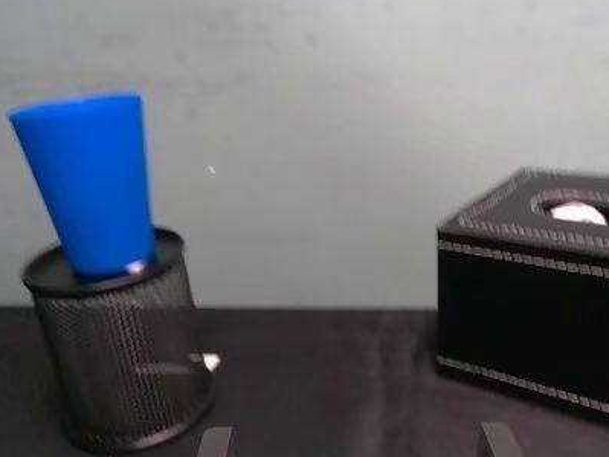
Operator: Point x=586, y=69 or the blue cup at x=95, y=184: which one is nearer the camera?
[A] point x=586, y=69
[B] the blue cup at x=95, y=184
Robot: B
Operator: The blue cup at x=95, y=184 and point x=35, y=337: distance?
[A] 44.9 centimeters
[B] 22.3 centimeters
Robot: B
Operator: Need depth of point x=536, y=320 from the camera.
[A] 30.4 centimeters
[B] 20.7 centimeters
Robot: A
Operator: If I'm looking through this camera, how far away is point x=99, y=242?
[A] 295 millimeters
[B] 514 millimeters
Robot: A
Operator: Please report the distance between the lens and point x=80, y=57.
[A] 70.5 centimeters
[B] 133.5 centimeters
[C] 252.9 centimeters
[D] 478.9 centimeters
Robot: A
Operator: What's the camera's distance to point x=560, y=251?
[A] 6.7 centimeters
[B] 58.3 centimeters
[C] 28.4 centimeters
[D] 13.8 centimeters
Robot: C
